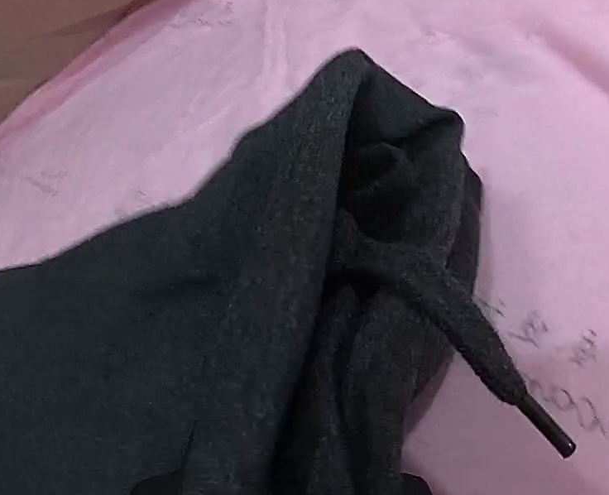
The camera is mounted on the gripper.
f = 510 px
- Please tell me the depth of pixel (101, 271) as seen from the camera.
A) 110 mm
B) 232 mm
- B
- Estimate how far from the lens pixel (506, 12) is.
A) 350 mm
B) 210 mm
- B
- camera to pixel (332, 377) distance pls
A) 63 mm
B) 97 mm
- B
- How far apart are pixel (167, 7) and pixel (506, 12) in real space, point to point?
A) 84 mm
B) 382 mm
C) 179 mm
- B
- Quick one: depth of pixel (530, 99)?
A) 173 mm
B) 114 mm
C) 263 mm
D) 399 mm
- A
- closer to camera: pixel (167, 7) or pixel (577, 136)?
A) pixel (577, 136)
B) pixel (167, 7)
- A
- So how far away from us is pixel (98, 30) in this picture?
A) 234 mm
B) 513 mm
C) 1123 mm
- B
